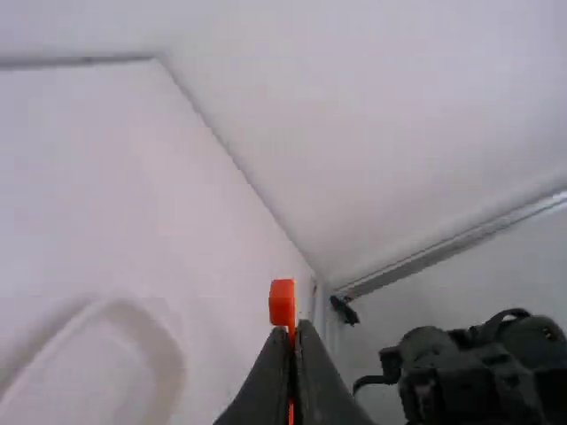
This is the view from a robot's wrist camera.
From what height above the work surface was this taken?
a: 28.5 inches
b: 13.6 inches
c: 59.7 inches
b

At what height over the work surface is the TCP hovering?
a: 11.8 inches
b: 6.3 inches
a

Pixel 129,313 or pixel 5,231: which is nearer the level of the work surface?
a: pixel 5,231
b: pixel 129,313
a

